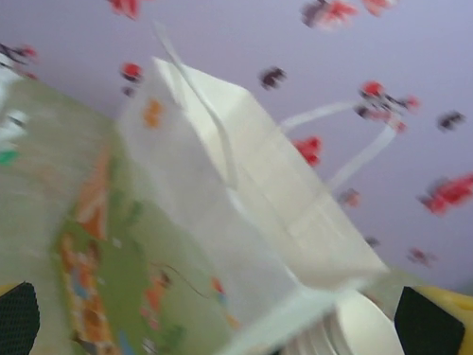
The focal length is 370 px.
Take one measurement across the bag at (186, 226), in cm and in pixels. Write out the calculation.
True span ~ 28.0 cm
Edges: (70, 314), (295, 146)
Span in pixels = sqrt((295 - 70)**2 + (314 - 146)**2) = 281 px
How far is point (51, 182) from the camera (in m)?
0.50
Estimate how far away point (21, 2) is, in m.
0.57
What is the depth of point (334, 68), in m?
0.61
